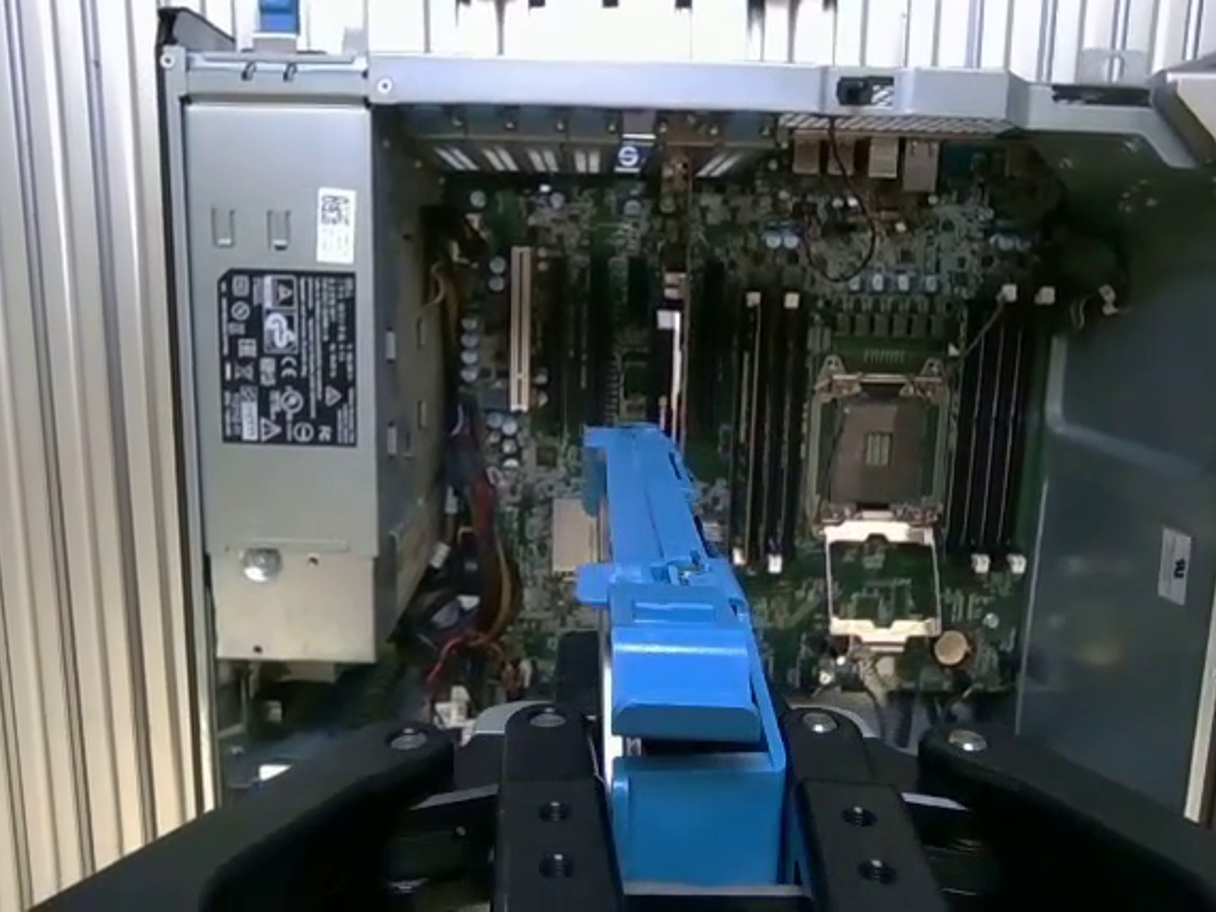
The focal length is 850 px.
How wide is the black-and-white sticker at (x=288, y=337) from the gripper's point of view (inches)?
about 2.0 in

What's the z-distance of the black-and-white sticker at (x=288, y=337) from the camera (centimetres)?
about 31.2 cm

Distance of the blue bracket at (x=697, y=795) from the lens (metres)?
about 0.109 m

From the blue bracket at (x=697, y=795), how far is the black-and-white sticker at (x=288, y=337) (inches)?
about 9.9 in

